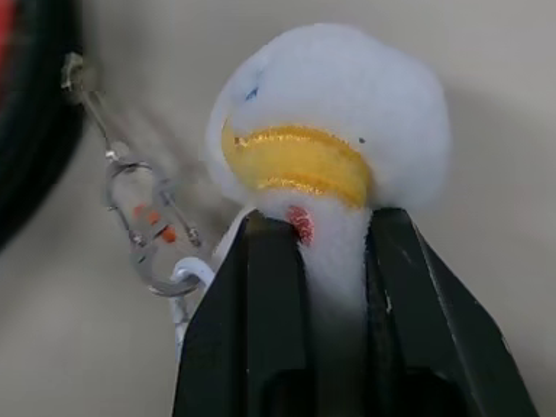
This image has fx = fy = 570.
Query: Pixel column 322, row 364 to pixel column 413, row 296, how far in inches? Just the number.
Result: 0.6
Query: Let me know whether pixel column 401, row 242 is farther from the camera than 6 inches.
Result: No
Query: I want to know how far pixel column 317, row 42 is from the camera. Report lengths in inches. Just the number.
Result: 3.4
